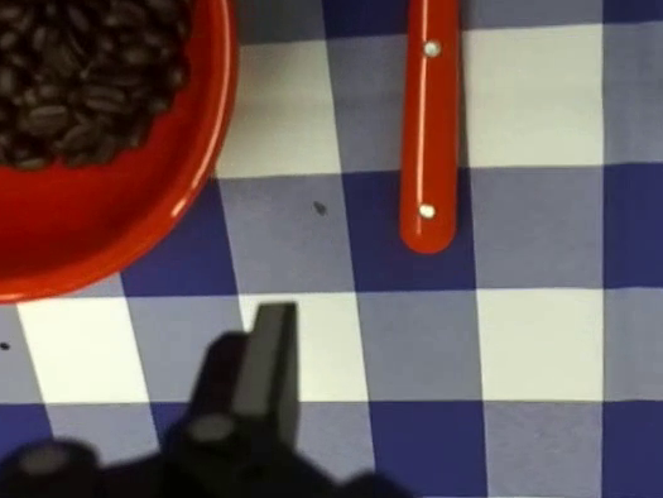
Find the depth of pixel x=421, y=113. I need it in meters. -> 0.270 meters
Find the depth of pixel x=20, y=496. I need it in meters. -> 0.105 meters
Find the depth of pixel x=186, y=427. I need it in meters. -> 0.118 meters
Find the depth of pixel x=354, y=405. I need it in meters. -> 0.328 meters
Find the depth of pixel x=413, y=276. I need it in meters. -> 0.304 meters
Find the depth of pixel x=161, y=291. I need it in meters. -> 0.321 meters
